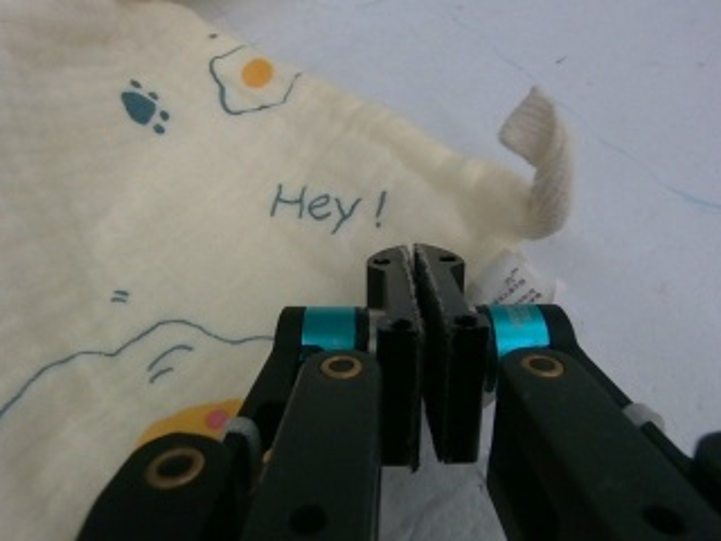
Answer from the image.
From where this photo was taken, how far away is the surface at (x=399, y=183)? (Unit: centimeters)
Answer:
11.7 cm.
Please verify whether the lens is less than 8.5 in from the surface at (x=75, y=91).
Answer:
Yes.
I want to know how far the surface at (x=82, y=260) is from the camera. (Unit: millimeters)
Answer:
118 mm.
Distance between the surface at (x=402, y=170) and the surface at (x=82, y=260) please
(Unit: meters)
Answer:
0.080 m.
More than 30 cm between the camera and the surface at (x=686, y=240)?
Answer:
No.
